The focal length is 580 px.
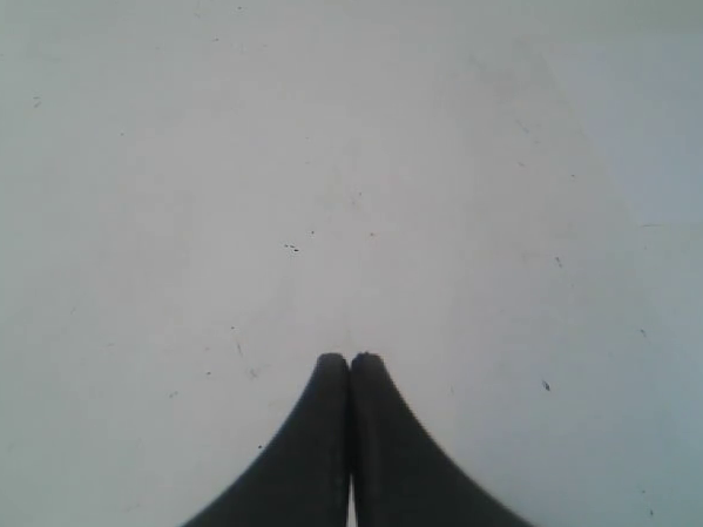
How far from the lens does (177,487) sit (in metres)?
0.214

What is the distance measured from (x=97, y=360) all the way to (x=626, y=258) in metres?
0.251

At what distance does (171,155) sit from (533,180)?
0.215 m

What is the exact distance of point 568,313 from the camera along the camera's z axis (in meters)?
0.266

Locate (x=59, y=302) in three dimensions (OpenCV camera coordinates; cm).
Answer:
(-13.7, 1.8, 27.2)

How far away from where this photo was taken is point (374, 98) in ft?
1.297

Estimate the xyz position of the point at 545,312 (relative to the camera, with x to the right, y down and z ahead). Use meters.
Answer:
(0.088, 0.022, 0.267)

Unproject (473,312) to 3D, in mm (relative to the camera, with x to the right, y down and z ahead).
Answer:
(56, 23, 267)

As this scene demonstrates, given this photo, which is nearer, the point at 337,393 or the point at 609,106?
the point at 337,393

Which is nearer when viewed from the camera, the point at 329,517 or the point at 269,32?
the point at 329,517

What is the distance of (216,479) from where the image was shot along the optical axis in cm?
21.5

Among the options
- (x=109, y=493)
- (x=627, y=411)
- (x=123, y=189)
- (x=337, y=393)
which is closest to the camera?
(x=337, y=393)

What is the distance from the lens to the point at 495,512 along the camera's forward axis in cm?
6.8

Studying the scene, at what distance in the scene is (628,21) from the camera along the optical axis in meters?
0.469

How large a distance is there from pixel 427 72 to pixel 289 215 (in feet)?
0.586

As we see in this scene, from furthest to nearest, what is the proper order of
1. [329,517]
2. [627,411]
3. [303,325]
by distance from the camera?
[303,325] > [627,411] > [329,517]

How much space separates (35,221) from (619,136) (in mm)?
343

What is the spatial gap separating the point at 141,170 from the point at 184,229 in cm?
6.2

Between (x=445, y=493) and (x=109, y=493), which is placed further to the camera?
(x=109, y=493)

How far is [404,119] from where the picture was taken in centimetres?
37.7

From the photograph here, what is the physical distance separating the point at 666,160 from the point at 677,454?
0.189 meters

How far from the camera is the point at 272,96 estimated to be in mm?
396

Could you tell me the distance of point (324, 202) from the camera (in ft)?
1.053
